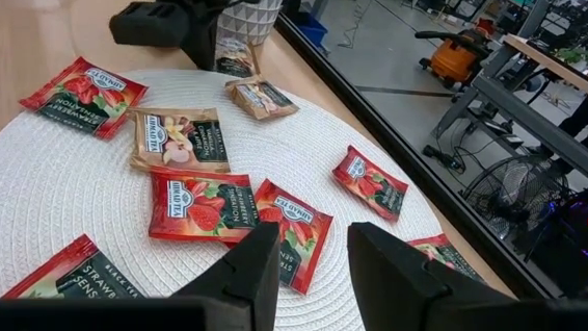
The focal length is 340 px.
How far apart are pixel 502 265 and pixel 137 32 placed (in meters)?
0.38

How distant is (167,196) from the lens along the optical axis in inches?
8.87

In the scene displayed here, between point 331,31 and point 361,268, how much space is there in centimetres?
359.9

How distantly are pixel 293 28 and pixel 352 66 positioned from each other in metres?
2.56

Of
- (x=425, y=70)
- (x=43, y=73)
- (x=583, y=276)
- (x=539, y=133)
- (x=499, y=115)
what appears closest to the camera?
(x=43, y=73)

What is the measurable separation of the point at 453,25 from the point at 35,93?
544.3cm

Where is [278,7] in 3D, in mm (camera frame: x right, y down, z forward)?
(-21, -209, 450)

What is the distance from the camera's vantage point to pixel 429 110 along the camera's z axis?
2.94 meters

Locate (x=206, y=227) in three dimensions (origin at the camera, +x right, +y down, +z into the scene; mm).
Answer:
(-58, 41, 219)

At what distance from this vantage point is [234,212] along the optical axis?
0.24m

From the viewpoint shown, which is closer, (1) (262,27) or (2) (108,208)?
(2) (108,208)

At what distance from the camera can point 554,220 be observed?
180.1 cm

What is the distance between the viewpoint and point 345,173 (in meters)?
0.33

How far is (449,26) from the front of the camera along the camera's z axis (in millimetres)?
4778

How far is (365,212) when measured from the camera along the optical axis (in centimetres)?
30.7

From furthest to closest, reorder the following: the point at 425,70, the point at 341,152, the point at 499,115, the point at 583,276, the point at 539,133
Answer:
the point at 425,70, the point at 499,115, the point at 539,133, the point at 583,276, the point at 341,152

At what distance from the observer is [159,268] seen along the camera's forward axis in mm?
193

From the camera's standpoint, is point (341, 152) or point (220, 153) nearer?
point (220, 153)

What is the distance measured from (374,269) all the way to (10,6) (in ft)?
1.35

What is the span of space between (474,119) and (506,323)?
2.95 meters

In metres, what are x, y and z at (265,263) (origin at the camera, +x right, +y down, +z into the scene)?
(-0.006, 0.021, 0.071)

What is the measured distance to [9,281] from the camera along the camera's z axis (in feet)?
0.51

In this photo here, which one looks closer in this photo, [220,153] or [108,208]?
[108,208]
